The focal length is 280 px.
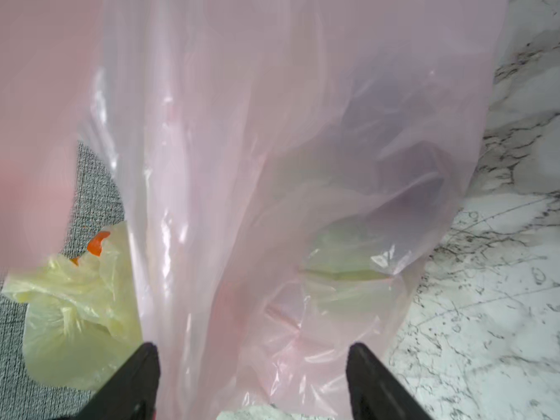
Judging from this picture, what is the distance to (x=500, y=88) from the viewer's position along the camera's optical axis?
23.3cm

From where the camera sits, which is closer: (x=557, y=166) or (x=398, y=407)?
(x=398, y=407)

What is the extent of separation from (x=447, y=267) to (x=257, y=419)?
273mm

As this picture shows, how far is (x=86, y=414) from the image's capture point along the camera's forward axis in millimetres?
60

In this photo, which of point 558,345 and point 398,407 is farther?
point 558,345

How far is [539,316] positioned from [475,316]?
0.035 meters

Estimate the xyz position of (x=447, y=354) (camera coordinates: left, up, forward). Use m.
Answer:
(-0.129, -0.105, 0.236)

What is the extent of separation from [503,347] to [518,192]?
0.338ft

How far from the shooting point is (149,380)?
0.273 ft

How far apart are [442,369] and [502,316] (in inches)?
2.29

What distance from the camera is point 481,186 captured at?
235mm

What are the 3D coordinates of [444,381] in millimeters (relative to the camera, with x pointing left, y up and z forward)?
(-126, -124, 235)

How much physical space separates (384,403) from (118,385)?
0.220ft

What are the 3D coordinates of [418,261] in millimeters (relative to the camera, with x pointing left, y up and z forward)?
(-108, -38, 236)

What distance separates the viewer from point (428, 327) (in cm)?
24.6

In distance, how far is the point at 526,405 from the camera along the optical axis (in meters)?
0.208

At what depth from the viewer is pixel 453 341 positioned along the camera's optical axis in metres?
0.235

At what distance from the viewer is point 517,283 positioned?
0.216 meters

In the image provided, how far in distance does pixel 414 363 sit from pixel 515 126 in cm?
18.9

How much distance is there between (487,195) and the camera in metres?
0.232
